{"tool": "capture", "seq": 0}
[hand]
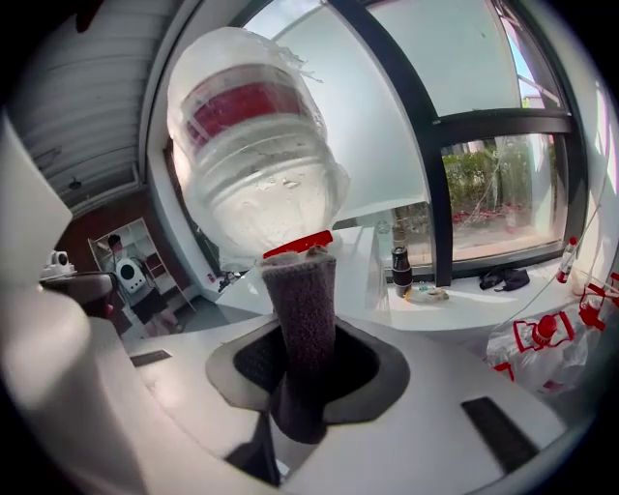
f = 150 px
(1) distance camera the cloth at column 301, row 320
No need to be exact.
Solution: around 7 cm
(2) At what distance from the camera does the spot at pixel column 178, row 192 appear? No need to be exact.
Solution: around 170 cm
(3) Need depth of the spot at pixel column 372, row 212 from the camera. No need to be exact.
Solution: around 69 cm
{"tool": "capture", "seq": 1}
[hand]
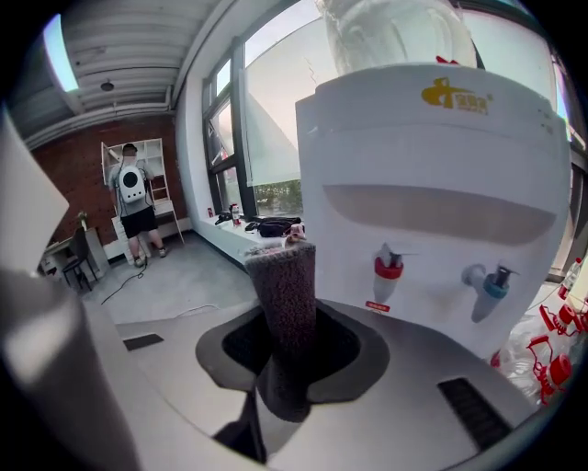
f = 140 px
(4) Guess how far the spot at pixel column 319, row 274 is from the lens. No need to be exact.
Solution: around 18 cm
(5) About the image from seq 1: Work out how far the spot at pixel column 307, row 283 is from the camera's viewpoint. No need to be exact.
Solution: around 7 cm
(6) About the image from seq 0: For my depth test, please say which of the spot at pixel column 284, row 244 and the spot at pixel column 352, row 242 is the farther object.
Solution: the spot at pixel column 352, row 242
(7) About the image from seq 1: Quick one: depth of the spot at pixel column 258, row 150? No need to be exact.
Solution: around 114 cm
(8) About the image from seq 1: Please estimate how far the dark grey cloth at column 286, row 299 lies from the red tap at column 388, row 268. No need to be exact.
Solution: around 10 cm
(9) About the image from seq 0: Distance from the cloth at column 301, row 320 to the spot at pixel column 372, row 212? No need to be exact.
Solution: around 73 cm
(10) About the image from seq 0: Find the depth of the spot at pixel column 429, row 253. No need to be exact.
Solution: around 66 cm
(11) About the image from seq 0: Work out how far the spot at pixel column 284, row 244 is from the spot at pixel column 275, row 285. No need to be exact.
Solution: around 14 cm
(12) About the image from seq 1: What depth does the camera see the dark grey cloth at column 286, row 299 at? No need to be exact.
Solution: around 7 cm
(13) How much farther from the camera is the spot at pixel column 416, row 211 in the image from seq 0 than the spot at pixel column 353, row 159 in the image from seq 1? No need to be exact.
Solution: 51 cm
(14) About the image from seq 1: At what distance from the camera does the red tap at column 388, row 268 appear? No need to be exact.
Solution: around 11 cm
